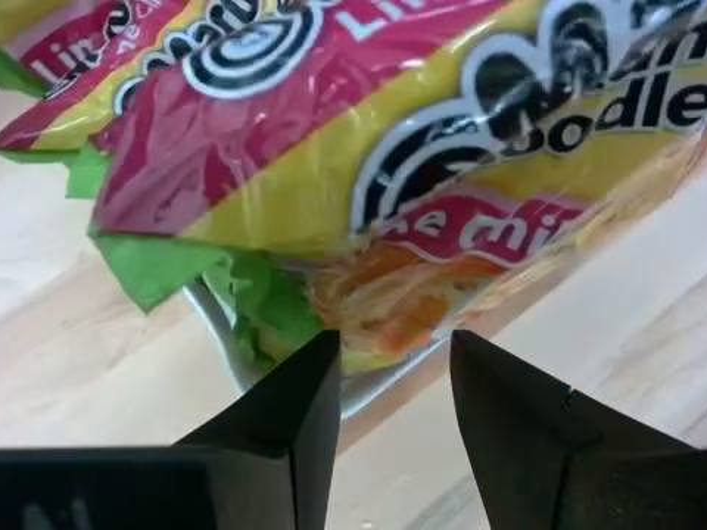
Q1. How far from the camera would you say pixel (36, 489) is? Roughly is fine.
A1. about 0.04 metres

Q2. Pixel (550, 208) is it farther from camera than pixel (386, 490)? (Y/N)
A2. N

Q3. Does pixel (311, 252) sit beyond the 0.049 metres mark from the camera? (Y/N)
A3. Y

